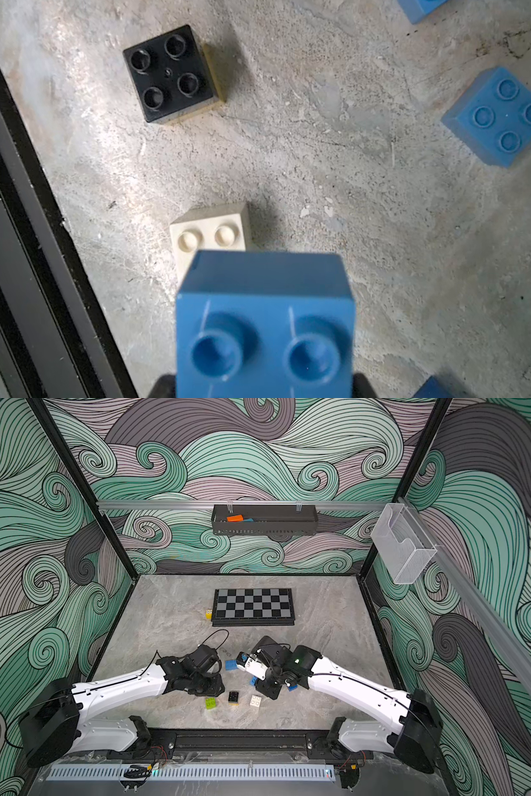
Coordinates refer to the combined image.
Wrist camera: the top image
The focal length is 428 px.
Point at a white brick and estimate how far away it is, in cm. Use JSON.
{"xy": [210, 228], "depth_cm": 18.4}
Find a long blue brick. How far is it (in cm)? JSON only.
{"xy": [264, 323], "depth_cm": 8.3}
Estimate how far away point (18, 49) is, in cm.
22.2
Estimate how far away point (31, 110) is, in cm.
22.4
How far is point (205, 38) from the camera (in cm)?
21.8
